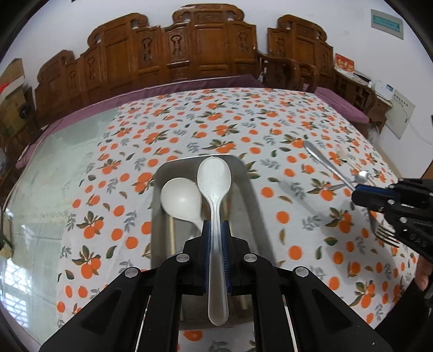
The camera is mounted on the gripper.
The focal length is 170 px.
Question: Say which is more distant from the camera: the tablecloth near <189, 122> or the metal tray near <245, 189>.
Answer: tablecloth

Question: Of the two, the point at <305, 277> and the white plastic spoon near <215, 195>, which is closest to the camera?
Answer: point at <305, 277>

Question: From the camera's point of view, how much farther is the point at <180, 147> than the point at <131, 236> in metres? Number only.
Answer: 0.120

